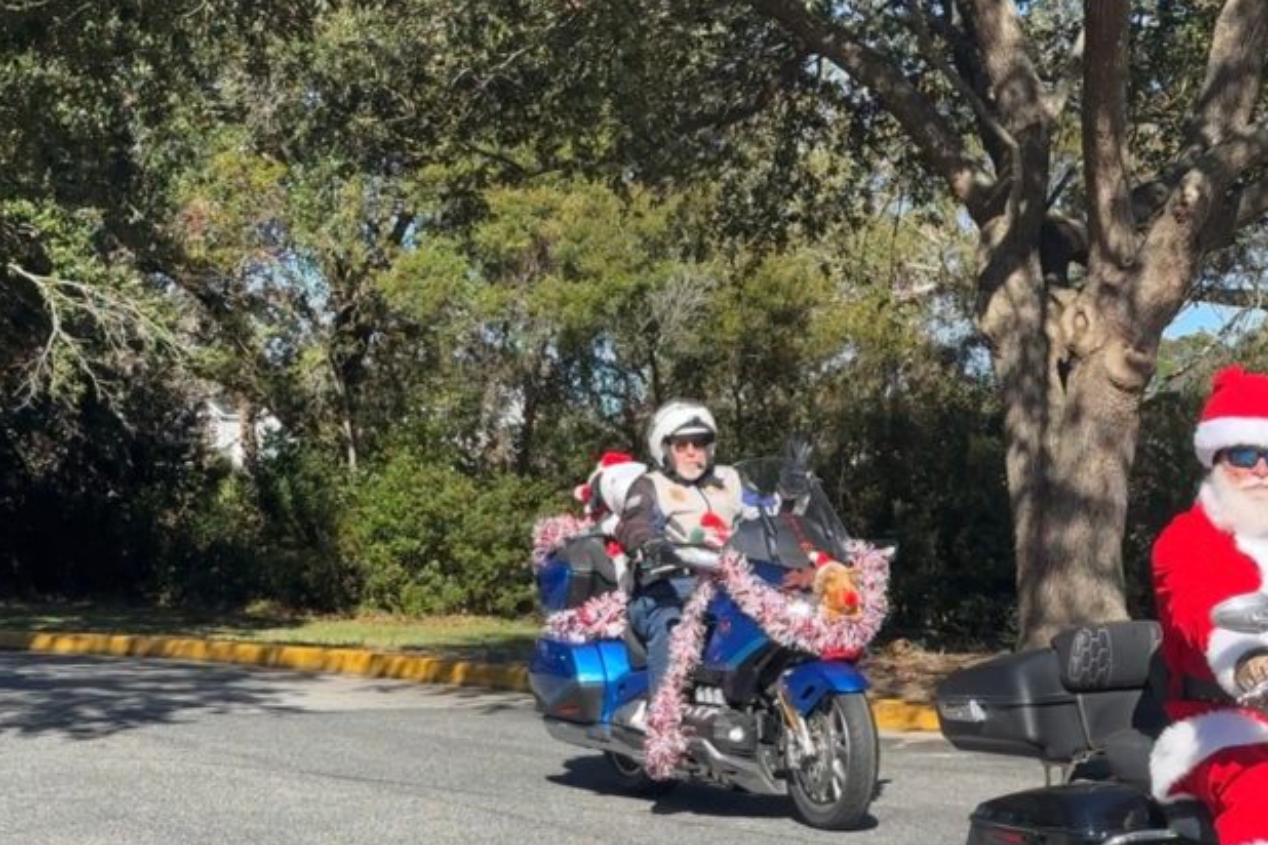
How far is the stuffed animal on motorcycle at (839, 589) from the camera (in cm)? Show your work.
Opposite edges: (832, 559), (832, 620)
Physical size ≈ 26.5 cm
Apparent size = 620 − 559 = 61 px
Focal length ≈ 2210 px
Distance from the camera = focal length × physical size / apparent size = 2210 × 26.5 / 61 = 960.1 cm
